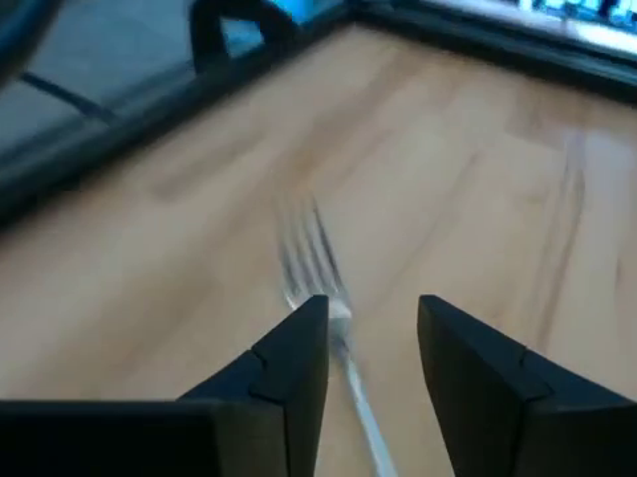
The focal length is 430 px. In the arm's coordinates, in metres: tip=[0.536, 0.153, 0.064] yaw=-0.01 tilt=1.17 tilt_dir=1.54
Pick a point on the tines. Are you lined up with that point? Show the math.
Tines: at (307, 259)
Going straight down, the gripper lands at: (358, 436)
Offset right in the picture ≈ -0.023 m
Offset up in the picture ≈ 0.087 m
Picture right, in the arm's axes = (cos(yaw), sin(yaw)) = (cos(-0.01), sin(-0.01)) = (1.000, -0.010)
Picture up, in the arm's axes = (-sin(yaw), cos(yaw)) = (0.010, 1.000)
Move = offset right * picture right + offset up * picture up = -0.023 * (1.000, -0.010) + 0.087 * (0.010, 1.000) = (-0.022, 0.087) m
Goal = tip + move = (0.536, 0.153) + (-0.022, 0.087) = (0.514, 0.240) m
Distance to move = sqrt((-0.022)^2 + 0.087^2) = 0.090 m
Lined up (within 0.02 m)? 0.090 >= 0.02, so no
